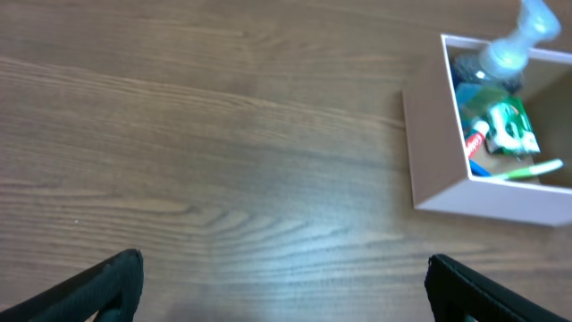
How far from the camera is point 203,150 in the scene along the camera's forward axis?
1.171 feet

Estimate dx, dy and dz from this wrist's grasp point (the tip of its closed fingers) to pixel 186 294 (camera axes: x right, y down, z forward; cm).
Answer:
(-10.0, 9.9, 19.4)

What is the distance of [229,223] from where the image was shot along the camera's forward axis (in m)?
0.32

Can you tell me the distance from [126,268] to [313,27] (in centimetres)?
47.0

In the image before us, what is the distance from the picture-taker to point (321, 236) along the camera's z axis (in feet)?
1.08

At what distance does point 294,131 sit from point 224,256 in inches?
6.95

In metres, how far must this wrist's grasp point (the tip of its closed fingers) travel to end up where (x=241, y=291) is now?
0.23

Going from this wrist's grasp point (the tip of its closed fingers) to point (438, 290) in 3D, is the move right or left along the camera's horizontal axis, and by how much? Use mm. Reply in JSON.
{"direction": "right", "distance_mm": 48}

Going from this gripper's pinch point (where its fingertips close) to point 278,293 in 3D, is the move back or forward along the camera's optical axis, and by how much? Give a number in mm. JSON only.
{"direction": "forward", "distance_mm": 203}

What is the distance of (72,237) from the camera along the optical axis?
300 mm

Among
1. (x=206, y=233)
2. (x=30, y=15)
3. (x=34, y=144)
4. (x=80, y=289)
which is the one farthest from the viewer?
(x=30, y=15)

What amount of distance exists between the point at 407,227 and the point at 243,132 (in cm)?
23.2

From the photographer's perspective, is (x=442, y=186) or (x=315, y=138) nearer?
(x=442, y=186)

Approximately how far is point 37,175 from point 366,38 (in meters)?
0.49

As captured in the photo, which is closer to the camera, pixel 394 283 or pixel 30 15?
pixel 394 283

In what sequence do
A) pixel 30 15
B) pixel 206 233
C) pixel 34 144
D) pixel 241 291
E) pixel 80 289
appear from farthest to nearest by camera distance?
pixel 30 15, pixel 34 144, pixel 206 233, pixel 241 291, pixel 80 289

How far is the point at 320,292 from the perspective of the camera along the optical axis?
303 mm

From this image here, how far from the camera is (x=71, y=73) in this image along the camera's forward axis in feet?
1.27

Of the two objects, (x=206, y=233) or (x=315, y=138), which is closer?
(x=206, y=233)

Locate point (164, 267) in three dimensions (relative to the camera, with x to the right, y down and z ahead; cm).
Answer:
(-12.7, 10.9, 29.7)

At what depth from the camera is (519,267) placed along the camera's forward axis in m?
0.34

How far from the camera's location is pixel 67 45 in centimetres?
40.5

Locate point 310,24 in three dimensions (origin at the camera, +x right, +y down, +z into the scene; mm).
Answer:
(39, -225, 474)

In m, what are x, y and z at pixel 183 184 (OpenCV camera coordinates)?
(-0.120, 0.026, 0.337)

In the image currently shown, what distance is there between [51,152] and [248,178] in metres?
0.23

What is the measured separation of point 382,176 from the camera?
36.8cm

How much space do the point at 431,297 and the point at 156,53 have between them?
44.5 cm
